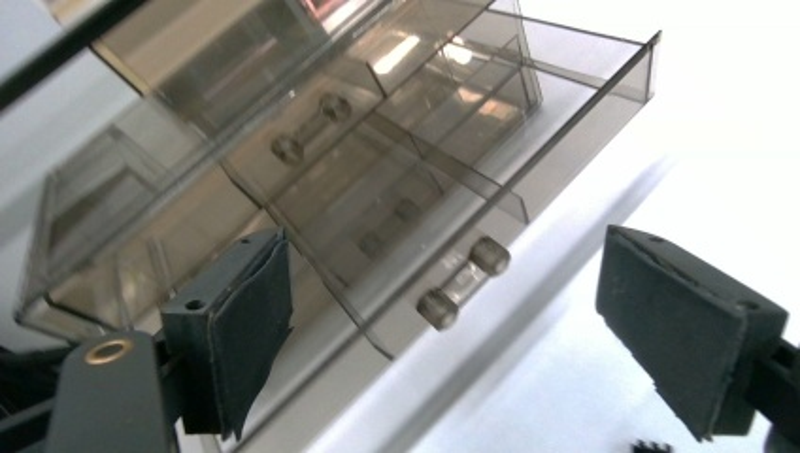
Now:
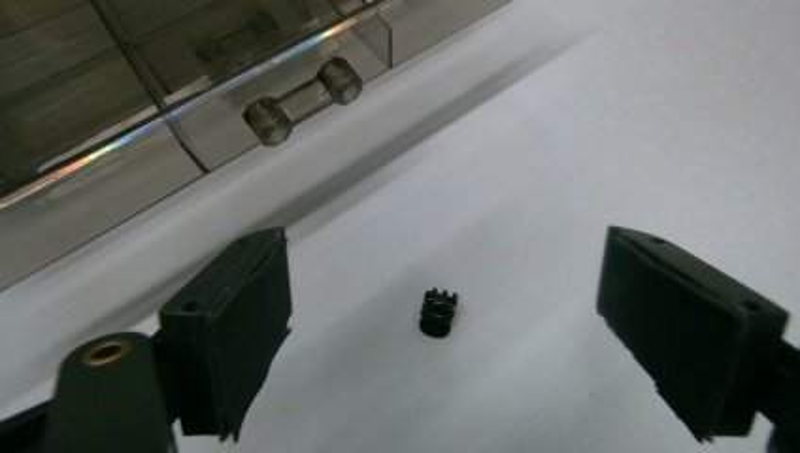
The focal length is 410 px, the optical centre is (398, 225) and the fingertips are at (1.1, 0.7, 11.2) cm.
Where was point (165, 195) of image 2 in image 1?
[363, 384]
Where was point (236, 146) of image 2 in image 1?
[412, 331]
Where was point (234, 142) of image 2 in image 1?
[410, 328]
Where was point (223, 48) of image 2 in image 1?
[379, 237]
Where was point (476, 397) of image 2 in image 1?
out of view
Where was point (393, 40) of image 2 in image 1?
[526, 204]
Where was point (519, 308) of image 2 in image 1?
out of view
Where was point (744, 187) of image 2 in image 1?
out of view
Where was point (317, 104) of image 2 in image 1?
[476, 283]
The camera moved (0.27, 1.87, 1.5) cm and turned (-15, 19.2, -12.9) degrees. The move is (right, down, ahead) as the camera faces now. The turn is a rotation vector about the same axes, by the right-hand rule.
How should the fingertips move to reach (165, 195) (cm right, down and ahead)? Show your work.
Same point in image 1: (363, 384)
Lens distortion: small
With the camera's turn undone = (363, 384) rotated by (15, -19.2, 12.9) degrees = (197, 251)
Disparity in y = 251 − 195 = 56 px
Pixels from centre = 251 − 225 = 26 px
Depth = (focal length × move down − pixels from centre × move ahead) / disparity = (410 × 1.87 − 26 × 1.5) / 56 = (766.7 − 39) / 56 = 727.7 / 56 = 13.0 cm
Right of the camera = (x − centre x) × depth / focal length = (165 − 398) × 13.0 / 410 = -7.4 cm
Down from the camera = (y − centre y) × depth / focal length = (195 − 225) × 13.0 / 410 = -1.0 cm
From the fingertips = (right, down, depth) − fingertips = (-7.4, -1.0, 13.0) − (1.1, 0.7, 11.2) = (-8.5, -1.7, 1.8) cm
Would closing now pinch that exact spot? no
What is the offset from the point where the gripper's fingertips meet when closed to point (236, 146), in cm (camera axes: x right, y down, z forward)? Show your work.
Same point in image 1: (412, 331)
Lens distortion: small
With the camera's turn undone = (412, 331) rotated by (15, -19.2, 12.9) degrees = (260, 208)
Disparity in y = 208 − 146 = 62 px
Pixels from centre = 208 − 225 = -17 px
Depth = (focal length × move down − pixels from centre × move ahead) / disparity = (410 × 1.87 − (-17) × 1.5) / 62 = (766.7 − (-25.5)) / 62 = 792.2 / 62 = 12.8 cm
Right of the camera = (x − centre x) × depth / focal length = (236 − 398) × 12.8 / 410 = -5.1 cm
Down from the camera = (y − centre y) × depth / focal length = (146 − 225) × 12.8 / 410 = -2.5 cm
From the fingertips = (right, down, depth) − fingertips = (-5.1, -2.5, 12.8) − (1.1, 0.7, 11.2) = (-6.2, -3.2, 1.6) cm
Would closing now pinch that exact spot? no
